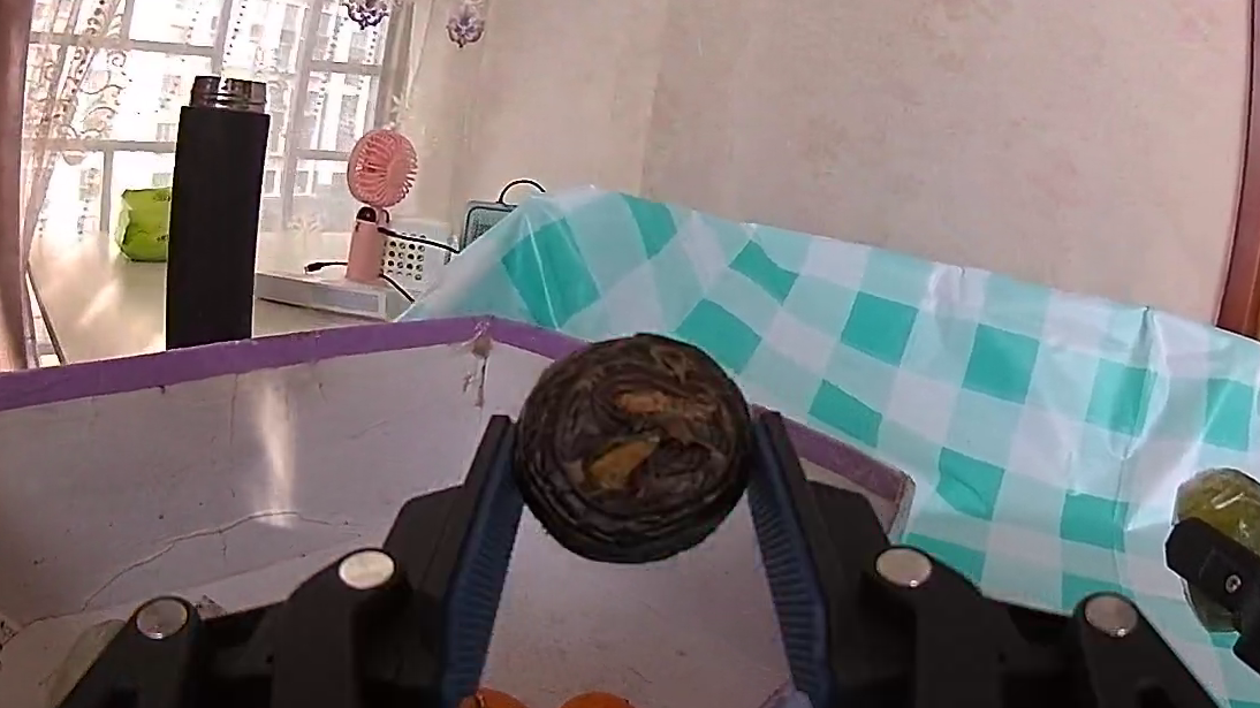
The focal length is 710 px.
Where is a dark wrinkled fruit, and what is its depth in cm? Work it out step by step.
Pixel: (635, 469)
Endpoints: (515, 448), (749, 448)
Span in pixels = 749 - 515 = 234 px
True span ≈ 3.8 cm
Depth = focal length * true span / span in pixels = 710 * 3.8 / 234 = 11.5 cm
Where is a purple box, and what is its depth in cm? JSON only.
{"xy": [204, 378], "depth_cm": 26.8}
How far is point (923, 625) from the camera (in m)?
0.063
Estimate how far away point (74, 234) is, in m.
0.758
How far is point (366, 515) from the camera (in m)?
0.345
